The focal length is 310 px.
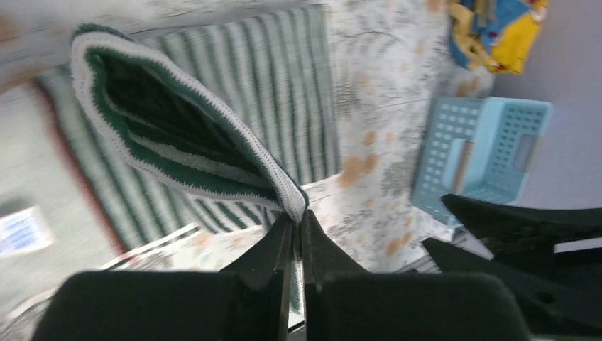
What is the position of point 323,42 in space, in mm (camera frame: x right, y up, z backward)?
(21, 128, -299)

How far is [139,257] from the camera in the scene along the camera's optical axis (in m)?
0.28

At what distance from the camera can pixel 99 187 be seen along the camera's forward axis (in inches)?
9.64

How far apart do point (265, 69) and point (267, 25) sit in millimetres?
36

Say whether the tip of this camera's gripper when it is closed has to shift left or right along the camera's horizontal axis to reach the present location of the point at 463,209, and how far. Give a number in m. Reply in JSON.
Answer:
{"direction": "right", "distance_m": 0.149}

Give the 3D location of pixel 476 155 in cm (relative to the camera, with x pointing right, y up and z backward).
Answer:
(37.7, 3.7, -65.6)

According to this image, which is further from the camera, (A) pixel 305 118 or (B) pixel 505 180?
(B) pixel 505 180

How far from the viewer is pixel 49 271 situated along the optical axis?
243 millimetres

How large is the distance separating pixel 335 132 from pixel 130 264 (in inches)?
9.67

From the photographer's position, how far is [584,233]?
0.23m

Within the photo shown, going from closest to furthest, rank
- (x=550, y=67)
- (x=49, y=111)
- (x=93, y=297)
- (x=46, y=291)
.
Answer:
(x=93, y=297), (x=49, y=111), (x=46, y=291), (x=550, y=67)

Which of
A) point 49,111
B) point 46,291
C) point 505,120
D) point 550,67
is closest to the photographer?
point 49,111

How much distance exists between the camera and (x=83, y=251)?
0.25 meters

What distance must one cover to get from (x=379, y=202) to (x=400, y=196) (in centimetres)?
5.8

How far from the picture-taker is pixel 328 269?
77 mm

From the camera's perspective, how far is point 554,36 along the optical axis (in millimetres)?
566

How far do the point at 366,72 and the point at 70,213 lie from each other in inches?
13.50

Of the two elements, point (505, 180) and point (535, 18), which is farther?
point (505, 180)

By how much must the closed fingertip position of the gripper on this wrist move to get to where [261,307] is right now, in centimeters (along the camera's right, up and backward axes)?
(-0.4, -0.2, 10.1)

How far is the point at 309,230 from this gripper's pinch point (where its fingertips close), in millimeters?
40

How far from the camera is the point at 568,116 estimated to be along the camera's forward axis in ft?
1.88

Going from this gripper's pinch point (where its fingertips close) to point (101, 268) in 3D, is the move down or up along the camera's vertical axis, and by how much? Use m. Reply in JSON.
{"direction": "down", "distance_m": 0.063}

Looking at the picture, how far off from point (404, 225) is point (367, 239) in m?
0.10

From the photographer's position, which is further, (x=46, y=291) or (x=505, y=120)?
(x=505, y=120)

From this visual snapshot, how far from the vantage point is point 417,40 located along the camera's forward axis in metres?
0.43

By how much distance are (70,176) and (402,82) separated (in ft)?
1.32

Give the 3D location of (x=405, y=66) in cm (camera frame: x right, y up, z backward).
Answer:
(14.4, 15.0, -42.8)
